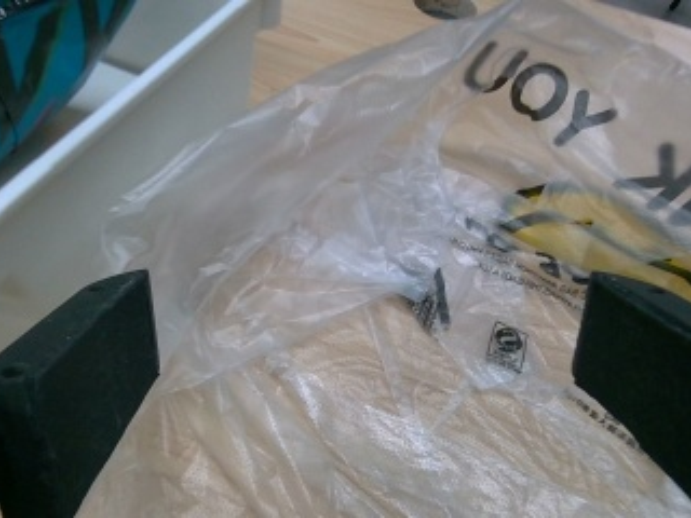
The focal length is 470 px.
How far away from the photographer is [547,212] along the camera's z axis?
0.226 metres

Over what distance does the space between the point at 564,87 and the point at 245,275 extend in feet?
0.574

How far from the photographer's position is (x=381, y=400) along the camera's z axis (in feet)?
0.571

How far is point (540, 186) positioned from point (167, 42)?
0.208 meters

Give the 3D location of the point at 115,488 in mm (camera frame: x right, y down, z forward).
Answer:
(-73, 73, 144)

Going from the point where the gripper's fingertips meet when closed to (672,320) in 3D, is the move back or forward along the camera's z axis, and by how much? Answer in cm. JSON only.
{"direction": "back", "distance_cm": 3.8}

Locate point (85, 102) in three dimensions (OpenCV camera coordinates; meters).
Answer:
(-0.140, -0.084, 0.244)

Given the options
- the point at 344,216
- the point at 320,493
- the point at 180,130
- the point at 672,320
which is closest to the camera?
the point at 672,320

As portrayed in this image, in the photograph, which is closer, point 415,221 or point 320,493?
point 320,493

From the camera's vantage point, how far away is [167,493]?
146 millimetres

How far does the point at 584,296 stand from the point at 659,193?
5.4cm

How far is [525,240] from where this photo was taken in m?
0.224

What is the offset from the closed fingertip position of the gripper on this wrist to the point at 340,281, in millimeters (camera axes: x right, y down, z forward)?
(-6, 3, 86)

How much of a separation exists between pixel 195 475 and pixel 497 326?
0.129 metres

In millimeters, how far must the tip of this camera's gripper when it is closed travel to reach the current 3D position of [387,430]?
79

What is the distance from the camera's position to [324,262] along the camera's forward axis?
0.202 m

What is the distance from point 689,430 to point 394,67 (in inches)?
5.80

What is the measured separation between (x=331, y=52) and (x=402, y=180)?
133 millimetres

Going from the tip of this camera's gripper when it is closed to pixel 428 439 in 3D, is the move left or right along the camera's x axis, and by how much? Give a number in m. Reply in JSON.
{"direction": "right", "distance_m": 0.026}

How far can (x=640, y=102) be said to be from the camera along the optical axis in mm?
214

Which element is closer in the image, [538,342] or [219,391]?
[219,391]

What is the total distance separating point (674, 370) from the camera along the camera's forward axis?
0.243 ft

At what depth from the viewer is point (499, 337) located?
19.6cm

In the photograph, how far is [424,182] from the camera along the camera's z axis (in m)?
0.231

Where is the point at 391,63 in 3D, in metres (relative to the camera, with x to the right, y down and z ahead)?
(0.017, -0.074, 0.178)

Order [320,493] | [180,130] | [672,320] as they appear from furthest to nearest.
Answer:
[180,130] > [320,493] > [672,320]

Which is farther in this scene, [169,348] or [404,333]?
[404,333]
